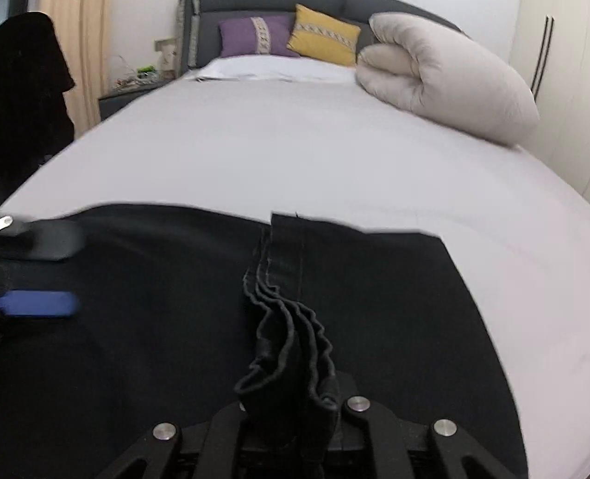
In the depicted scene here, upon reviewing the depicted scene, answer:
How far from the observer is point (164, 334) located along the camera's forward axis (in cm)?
14.6

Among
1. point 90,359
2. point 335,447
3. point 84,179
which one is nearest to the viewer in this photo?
point 335,447

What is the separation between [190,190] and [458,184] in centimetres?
44.0

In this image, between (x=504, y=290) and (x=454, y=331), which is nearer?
(x=454, y=331)

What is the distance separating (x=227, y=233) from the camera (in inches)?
8.81

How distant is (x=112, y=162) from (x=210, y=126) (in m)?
0.216

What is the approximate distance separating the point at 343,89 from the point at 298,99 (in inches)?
17.00

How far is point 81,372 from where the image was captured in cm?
11.3

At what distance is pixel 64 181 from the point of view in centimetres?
35.5

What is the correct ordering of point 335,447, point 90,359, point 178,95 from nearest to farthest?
point 335,447 → point 90,359 → point 178,95

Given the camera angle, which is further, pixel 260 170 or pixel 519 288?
pixel 260 170

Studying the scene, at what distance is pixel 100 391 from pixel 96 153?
0.499 meters

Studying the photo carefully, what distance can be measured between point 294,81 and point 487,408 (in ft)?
4.416

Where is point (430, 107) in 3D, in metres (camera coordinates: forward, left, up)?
(0.805, -0.443, 0.455)

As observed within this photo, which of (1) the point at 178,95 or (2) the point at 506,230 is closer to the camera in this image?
(2) the point at 506,230

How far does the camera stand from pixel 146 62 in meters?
1.575

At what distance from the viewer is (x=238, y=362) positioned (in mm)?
133

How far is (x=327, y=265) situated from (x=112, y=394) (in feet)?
0.526

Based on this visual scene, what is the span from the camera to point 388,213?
0.333 m

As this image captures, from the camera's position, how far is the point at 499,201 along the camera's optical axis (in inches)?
17.25

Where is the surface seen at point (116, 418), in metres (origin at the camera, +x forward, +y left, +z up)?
(0.097, 0.088, -0.083)

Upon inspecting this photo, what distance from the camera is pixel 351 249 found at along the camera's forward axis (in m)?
0.221

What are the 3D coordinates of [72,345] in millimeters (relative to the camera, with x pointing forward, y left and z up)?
(124, 135, -58)
